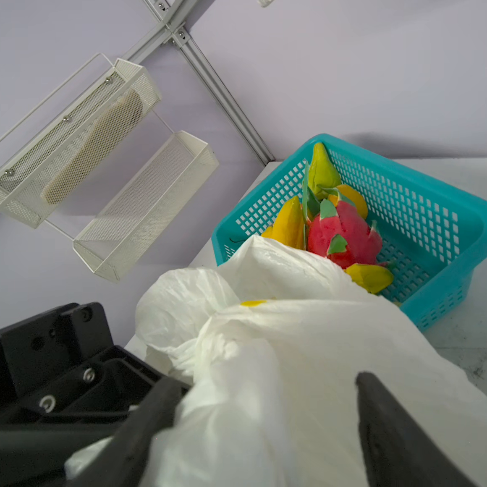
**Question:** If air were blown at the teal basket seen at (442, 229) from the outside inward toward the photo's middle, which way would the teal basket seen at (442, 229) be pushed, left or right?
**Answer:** left

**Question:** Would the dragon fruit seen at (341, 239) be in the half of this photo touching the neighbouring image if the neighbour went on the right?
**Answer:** yes

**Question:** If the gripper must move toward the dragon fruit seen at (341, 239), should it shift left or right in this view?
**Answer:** right

